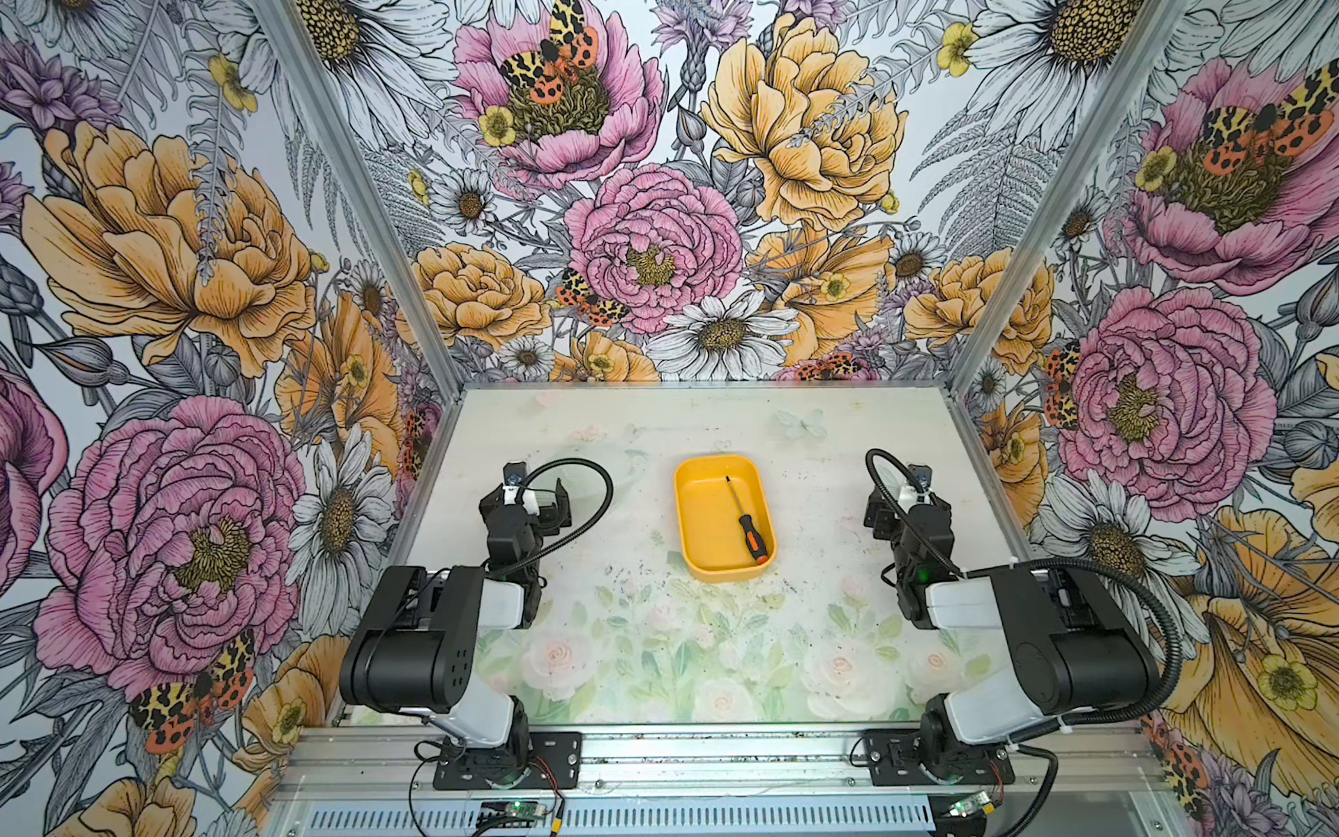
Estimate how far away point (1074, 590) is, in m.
0.529
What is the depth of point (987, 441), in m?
1.176
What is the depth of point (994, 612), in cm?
56.7
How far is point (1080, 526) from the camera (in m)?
0.904
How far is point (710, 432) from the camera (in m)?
1.155
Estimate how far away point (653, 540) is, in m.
0.985
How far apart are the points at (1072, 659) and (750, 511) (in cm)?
59.3
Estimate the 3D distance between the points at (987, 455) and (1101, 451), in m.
0.318
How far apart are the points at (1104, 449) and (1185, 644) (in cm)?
29.3
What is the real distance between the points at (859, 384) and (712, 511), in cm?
52.7
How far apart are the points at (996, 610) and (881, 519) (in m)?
0.305
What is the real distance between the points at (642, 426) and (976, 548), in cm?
68.1
